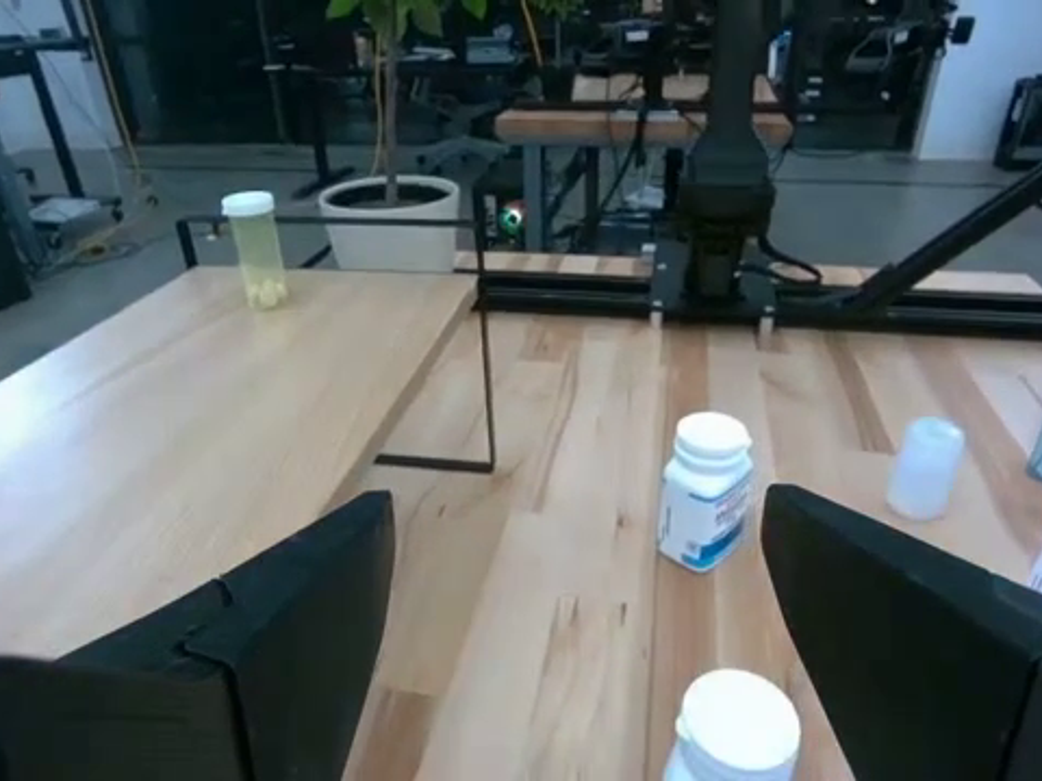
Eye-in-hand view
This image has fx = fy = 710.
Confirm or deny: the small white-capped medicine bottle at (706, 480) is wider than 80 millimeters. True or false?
False
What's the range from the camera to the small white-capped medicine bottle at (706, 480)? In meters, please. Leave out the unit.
0.386
